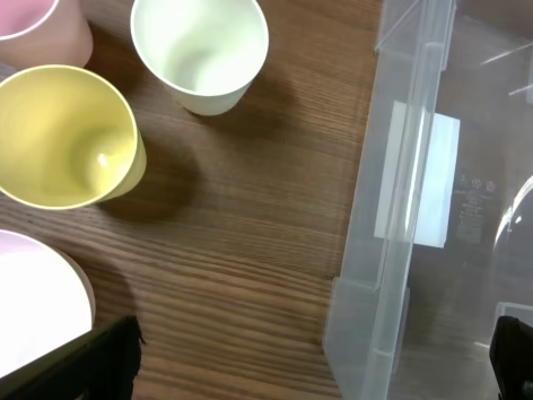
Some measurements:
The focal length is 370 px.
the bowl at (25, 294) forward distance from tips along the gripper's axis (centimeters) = 12.9
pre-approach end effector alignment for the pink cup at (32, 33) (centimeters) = left 15.1, then up 6.9
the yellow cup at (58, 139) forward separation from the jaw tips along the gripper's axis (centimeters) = 16.8
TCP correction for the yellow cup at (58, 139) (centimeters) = left 17.5, then up 0.4
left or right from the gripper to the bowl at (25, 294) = left
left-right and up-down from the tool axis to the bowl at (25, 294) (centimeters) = left 20.4, then down 9.6
